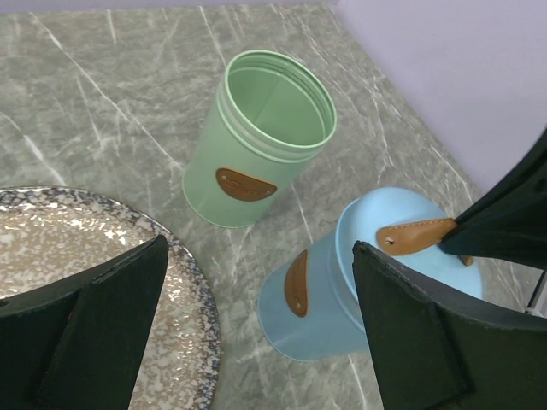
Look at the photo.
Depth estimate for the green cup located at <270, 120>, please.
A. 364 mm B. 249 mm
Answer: A
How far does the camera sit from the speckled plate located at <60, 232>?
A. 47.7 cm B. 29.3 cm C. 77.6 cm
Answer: B
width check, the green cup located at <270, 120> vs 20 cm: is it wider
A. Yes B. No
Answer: B
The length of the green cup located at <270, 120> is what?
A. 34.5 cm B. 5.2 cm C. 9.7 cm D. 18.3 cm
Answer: D
